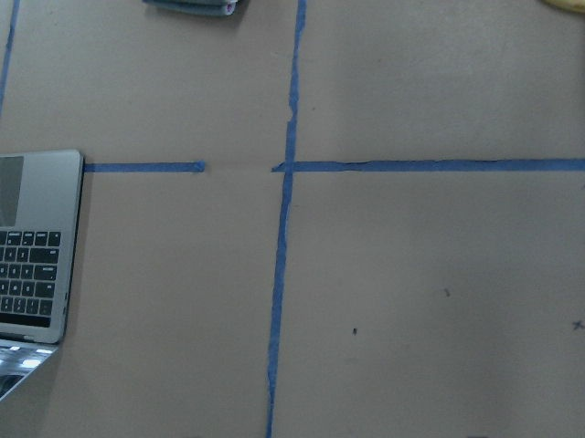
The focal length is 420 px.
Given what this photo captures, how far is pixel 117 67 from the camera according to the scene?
19.17 inches

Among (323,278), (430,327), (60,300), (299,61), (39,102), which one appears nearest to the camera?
(430,327)

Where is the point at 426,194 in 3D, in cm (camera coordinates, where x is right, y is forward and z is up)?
(11.4, 36.2, 2.0)

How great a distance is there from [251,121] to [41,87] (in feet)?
0.958

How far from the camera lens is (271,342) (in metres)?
0.383

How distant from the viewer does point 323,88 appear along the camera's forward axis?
0.406m

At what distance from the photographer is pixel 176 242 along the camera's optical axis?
16.88 inches

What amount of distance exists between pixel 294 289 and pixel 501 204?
0.189 m

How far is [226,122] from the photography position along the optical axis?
0.433 meters

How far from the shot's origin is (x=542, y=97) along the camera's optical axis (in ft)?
1.137

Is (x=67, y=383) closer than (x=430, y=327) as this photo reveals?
No

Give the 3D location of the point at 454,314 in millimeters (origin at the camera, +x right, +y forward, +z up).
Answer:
(130, 342, -78)

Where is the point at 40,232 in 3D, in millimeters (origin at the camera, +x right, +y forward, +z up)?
(-284, 474, -16)

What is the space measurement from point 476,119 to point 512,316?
0.164m

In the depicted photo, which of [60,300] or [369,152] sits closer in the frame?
[369,152]

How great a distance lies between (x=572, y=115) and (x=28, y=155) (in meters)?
0.561

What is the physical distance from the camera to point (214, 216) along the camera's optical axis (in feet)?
1.378

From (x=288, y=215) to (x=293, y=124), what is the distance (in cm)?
9.0

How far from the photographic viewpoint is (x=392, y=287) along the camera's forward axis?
0.359 metres

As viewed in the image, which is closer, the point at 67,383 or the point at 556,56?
the point at 556,56

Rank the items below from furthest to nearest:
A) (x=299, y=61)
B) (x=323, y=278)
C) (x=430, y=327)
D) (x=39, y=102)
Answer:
(x=39, y=102)
(x=299, y=61)
(x=323, y=278)
(x=430, y=327)

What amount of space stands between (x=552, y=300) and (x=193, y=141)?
0.355 meters

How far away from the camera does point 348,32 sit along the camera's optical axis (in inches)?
16.03
